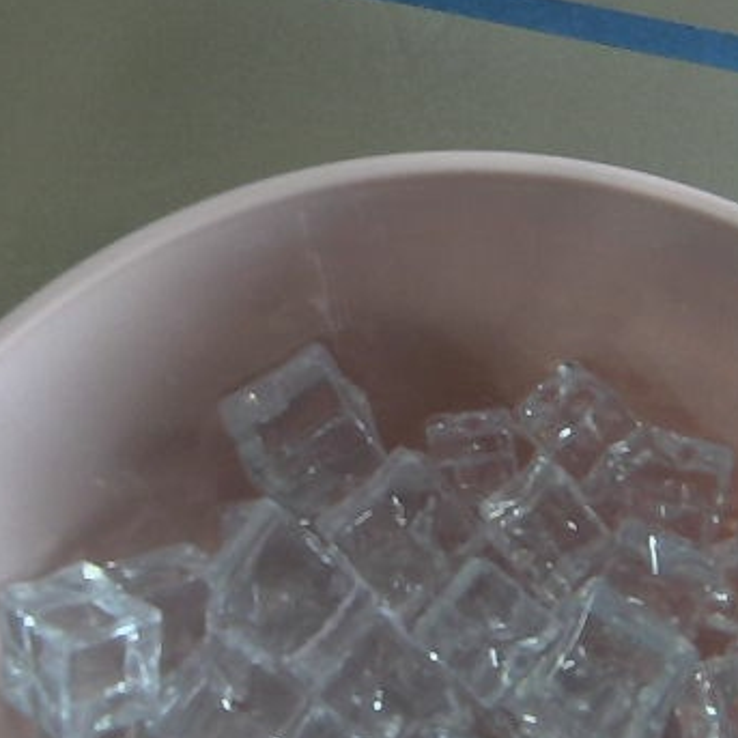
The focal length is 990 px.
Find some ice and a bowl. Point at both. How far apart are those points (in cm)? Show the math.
Ice: pixel (80, 644), depth ≈ 18.0 cm
Bowl: pixel (448, 272), depth ≈ 17.2 cm
Difference across the image ≈ 9.4 cm
Depth difference = 18.0 − 17.2 = 0.8 cm
Straight-line distance = √(difference across the image² + depth difference²) = √(9.4² + 0.8²) = 9.4 cm
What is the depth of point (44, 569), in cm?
18.3
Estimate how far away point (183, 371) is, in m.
0.17
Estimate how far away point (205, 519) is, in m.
0.20
